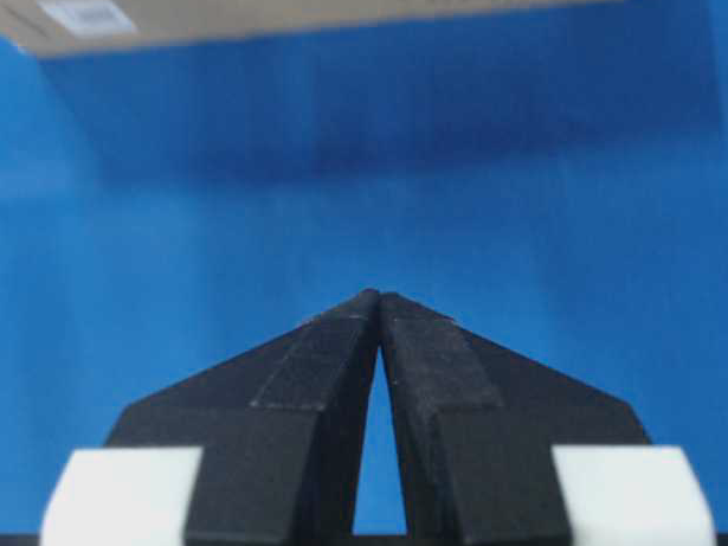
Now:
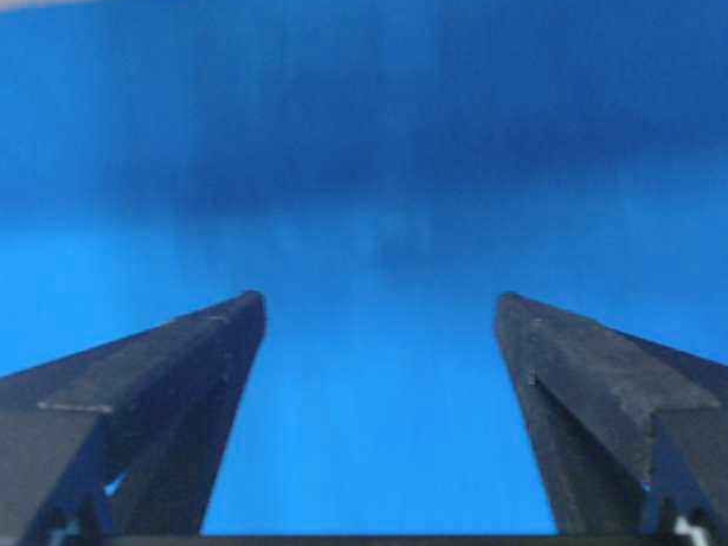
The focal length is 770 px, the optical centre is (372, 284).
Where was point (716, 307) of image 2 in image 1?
[647, 258]
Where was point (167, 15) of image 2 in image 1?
[244, 47]
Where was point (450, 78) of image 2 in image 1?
[445, 91]
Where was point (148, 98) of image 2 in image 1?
[227, 105]
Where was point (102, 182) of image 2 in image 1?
[190, 165]
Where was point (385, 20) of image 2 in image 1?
[398, 51]
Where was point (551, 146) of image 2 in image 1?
[518, 139]
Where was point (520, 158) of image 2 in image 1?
[496, 147]
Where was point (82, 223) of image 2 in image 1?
[173, 195]
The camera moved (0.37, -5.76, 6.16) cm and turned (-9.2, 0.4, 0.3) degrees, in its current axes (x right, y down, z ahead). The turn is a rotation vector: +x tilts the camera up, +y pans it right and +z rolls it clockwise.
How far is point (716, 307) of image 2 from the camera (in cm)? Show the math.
Match in image 1: (647, 258)
Lens distortion: small
With the camera's turn undone = (647, 258) rotated by (9.2, -0.4, -0.3) degrees = (646, 131)
Shift in y = 131 - 307 = -176 px
Pixels from centre = 131 - 284 = -153 px
Depth = (focal length * move down - pixels from centre * move ahead) / shift = (770 * (-5.76) - (-153) * 6.16) / (-176) = (-4435.2 - (-942.48)) / (-176) = -3492.72 / (-176) = 19.8 cm
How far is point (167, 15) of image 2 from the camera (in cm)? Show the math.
Match in image 1: (244, 47)
Lens distortion: small
With the camera's turn undone = (244, 47) rotated by (9.2, -0.4, -0.3) degrees = (228, -96)
Shift in y = -96 - 15 = -111 px
Pixels from centre = -96 - 284 = -380 px
Depth = (focal length * move down - pixels from centre * move ahead) / shift = (770 * (-5.76) - (-380) * 6.16) / (-111) = (-4435.2 - (-2340.8)) / (-111) = -2094.4 / (-111) = 18.9 cm
